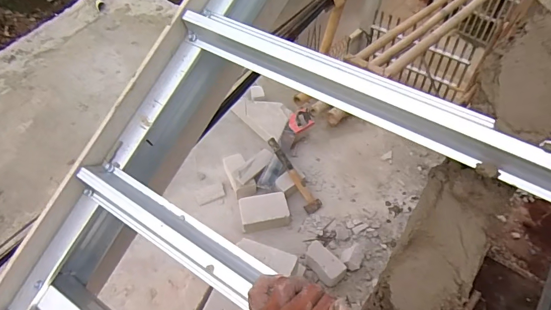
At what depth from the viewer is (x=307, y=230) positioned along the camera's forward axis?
1654 millimetres

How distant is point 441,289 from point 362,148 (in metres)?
1.641

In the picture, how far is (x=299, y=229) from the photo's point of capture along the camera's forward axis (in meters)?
1.659

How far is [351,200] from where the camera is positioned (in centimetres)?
174.8

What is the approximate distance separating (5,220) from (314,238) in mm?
1360

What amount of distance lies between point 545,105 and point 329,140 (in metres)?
1.654

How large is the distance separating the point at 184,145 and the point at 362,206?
4.031 ft

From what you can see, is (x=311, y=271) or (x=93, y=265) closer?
(x=93, y=265)

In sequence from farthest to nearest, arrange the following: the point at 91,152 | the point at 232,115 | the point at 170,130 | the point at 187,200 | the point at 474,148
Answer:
the point at 232,115 → the point at 187,200 → the point at 170,130 → the point at 91,152 → the point at 474,148

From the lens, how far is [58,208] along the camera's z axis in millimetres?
518

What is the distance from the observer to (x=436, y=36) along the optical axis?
234.1cm

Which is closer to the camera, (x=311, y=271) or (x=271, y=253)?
(x=271, y=253)

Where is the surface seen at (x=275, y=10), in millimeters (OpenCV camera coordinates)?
(0, -257, 697)

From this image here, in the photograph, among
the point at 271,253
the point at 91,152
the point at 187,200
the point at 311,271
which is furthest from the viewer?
the point at 187,200

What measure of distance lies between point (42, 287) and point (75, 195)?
125 millimetres

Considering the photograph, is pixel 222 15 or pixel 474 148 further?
pixel 222 15

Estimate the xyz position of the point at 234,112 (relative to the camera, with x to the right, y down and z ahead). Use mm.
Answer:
(-219, -224, 2058)

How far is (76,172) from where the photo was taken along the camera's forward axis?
0.507m

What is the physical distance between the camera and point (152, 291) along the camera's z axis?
59.91 inches

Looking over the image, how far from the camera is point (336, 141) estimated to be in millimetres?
2037

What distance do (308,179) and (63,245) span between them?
1.368m

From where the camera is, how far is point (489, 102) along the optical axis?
40.7 cm

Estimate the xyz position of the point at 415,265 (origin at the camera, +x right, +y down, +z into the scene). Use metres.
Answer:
(0.150, 0.119, 0.420)
